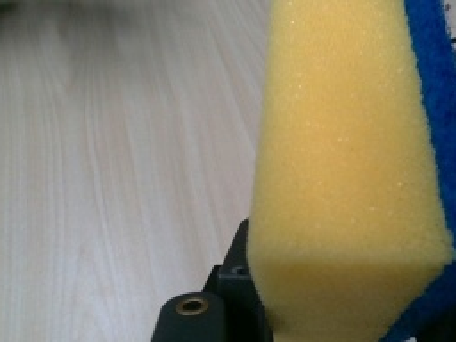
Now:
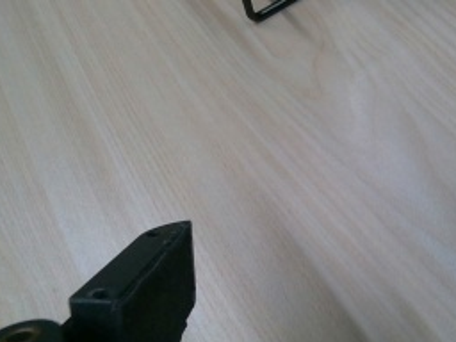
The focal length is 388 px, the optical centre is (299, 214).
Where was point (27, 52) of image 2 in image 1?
[178, 232]
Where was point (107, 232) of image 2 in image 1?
out of view
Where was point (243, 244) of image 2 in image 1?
out of view
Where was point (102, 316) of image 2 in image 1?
on the gripper
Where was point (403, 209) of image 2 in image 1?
out of view
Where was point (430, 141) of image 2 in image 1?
out of view
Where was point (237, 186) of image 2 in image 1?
out of view
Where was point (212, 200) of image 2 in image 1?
out of view
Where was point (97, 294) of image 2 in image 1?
on the gripper
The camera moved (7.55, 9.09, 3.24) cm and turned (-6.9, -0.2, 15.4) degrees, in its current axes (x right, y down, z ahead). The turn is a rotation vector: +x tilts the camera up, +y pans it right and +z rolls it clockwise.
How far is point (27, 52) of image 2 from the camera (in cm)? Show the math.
Match in image 1: (178, 232)
Lens distortion: small
With the camera's turn undone = (178, 232) rotated by (6.9, 0.2, -15.4) degrees = (183, 217)
Shift in y = 217 − 52 = 165 px
Pixels from centre = 217 − 214 = 3 px
Depth = (focal length × move down − pixels from centre × move ahead) ÷ shift = (388 × 9.09 − 3 × 3.24) ÷ 165 = (3526.92 − 9.72) ÷ 165 = 3517.2 ÷ 165 = 21.3 cm
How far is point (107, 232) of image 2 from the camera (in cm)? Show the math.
Match in image 1: out of view, so can't triangulate
Estimated depth ≈ 16.3 cm
